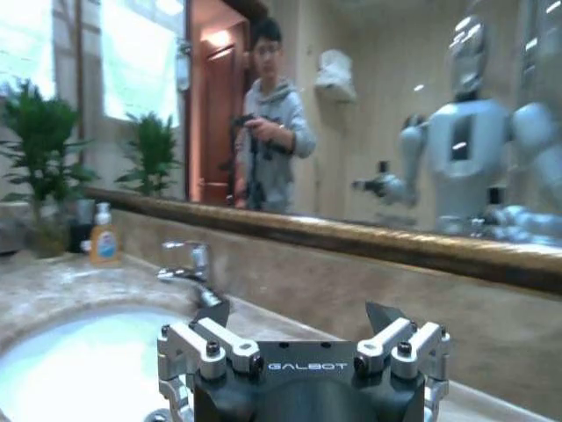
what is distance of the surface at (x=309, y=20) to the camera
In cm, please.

238.0

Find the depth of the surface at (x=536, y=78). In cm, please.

184.8

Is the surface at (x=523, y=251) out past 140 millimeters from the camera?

yes

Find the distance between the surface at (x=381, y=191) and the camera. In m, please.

1.162

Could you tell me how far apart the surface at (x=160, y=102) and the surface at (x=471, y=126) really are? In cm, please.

152.1

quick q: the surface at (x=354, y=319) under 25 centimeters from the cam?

no

